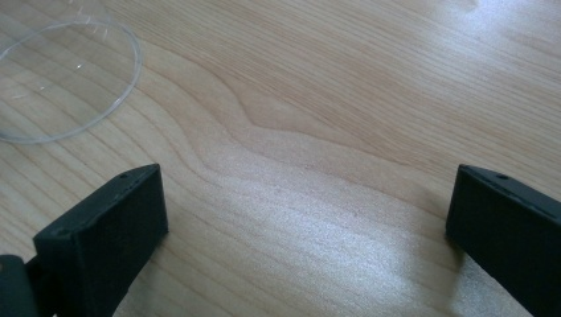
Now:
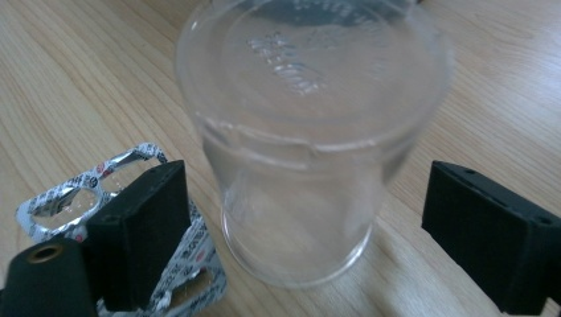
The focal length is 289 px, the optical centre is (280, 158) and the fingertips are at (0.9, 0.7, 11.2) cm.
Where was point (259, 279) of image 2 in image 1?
[9, 141]
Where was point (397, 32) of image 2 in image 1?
out of view
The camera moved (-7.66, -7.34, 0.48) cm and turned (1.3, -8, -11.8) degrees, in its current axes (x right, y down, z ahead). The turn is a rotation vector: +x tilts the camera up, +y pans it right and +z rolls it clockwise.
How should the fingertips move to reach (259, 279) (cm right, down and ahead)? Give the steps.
Same point in image 1: (9, 141)
Lens distortion: small
Without the rotation = (9, 141) rotated by (-1.3, 8, 11.8) degrees = (84, 104)
Parallax in x = 84 - 259 = -175 px
Pixels from centre = 84 - 280 = -196 px
Depth = (focal length * move right - pixels from centre * move ahead) / parallax = (289 * (-7.66) - (-196) * 0.48) / (-175) = (-2213.74 - (-94.08)) / (-175) = -2119.66 / (-175) = 12.1 cm
Right of the camera = (x - centre x) * depth / focal length = (259 - 280) * 12.1 / 289 = -0.9 cm
Down from the camera = (y - centre y) * depth / focal length = (279 - 158) * 12.1 / 289 = 5.1 cm
From the fingertips = (right, down, depth) - fingertips = (-0.9, 5.1, 12.1) - (0.9, 0.7, 11.2) = (-1.8, 4.4, 0.9) cm
Between the fingers? no
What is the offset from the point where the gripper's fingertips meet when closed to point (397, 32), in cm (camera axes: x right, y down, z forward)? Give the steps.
Same point in image 1: out of view, so can't triangulate
Estimated depth ~ 17.6 cm
Right of the camera = (x - centre x) * depth / focal length = (397 - 280) * 17.6 / 289 = 7.1 cm
Down from the camera = (y - centre y) * depth / focal length = (32 - 158) * 17.6 / 289 = -7.7 cm
From the fingertips = (right, down, depth) - fingertips = (7.1, -7.7, 17.6) - (0.9, 0.7, 11.2) = (6.2, -8.4, 6.4) cm
Between the fingers? no
